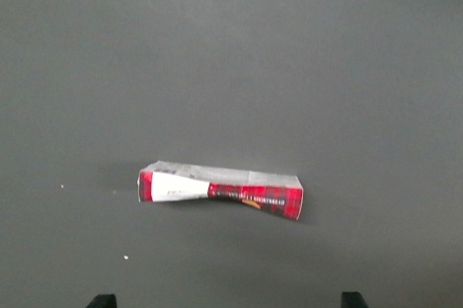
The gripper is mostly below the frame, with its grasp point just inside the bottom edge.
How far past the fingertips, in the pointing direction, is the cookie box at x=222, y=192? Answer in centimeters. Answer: about 32 centimeters
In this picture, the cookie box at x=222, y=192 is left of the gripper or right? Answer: left
